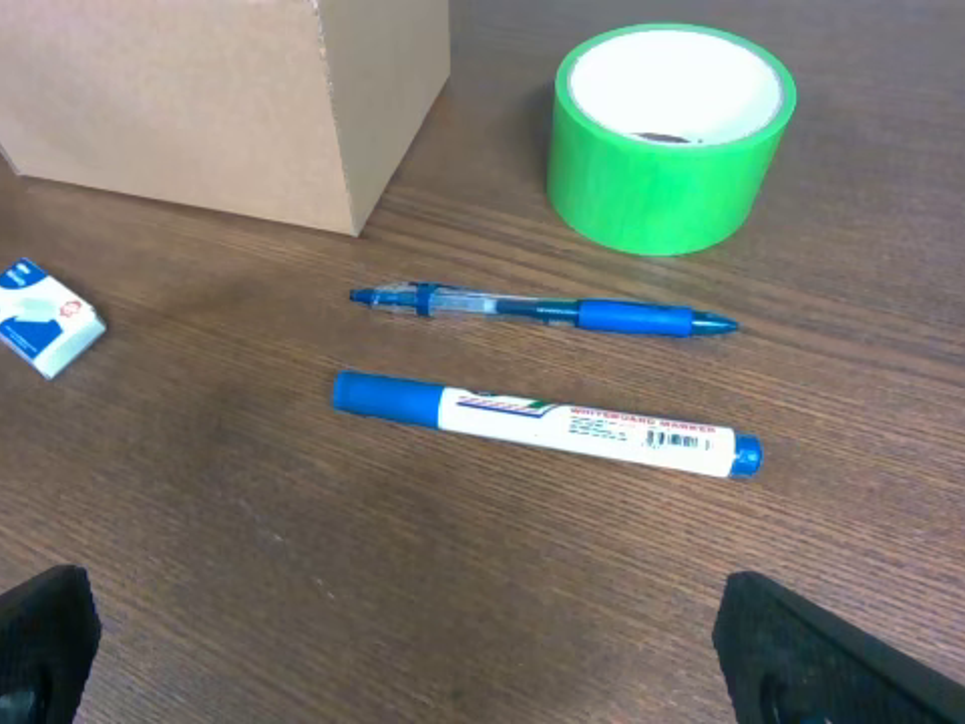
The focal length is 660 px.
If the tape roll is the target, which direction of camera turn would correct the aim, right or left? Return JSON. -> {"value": "right"}
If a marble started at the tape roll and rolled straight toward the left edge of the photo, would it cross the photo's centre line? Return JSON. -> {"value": "yes"}
